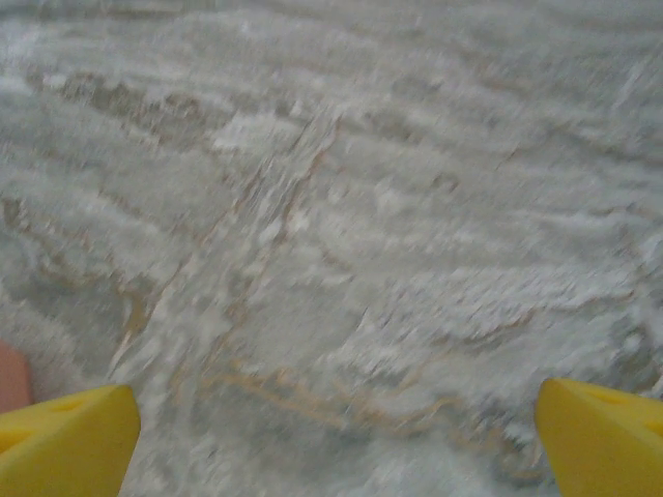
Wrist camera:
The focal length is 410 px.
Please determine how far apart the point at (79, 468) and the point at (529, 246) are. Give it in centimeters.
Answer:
Approximately 20.9 cm
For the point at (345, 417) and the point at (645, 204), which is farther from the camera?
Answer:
The point at (645, 204)
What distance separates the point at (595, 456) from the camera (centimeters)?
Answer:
Approximately 7.5 cm
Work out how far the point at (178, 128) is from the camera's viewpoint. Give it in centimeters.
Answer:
Approximately 25.2 cm
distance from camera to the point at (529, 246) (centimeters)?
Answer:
Approximately 21.3 cm
